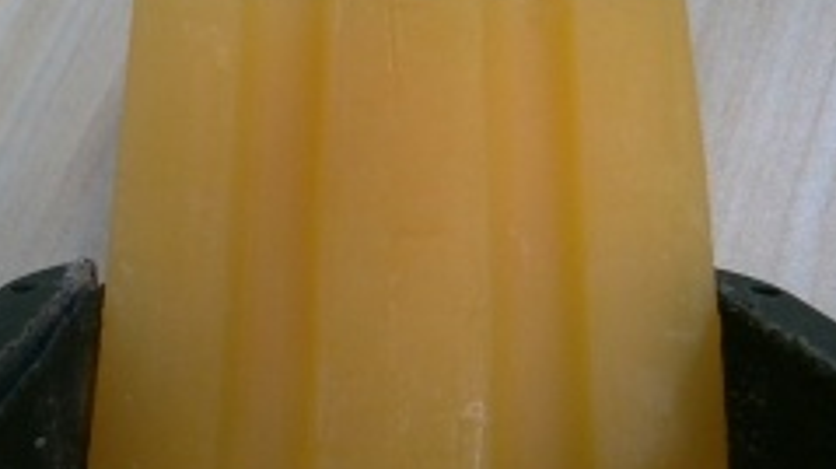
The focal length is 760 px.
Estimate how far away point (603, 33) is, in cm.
9.6
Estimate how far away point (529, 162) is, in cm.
9.4
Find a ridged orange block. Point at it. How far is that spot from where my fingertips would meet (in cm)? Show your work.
Where the fingertips would meet: pixel (379, 309), depth ≈ 11.4 cm
Ridged orange block: pixel (411, 460), depth ≈ 7.3 cm
Forward = object depth − fingertip depth = 7.3 − 11.4 = -4.1 cm
Right of the fingertips ≈ 0.0 cm
Down from the fingertips ≈ 1.2 cm
Total distance = √(forward² + right² + down²) = √((-4.1)² + 0.0² + 1.2²) = 4.3 cm
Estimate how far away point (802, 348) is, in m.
0.073
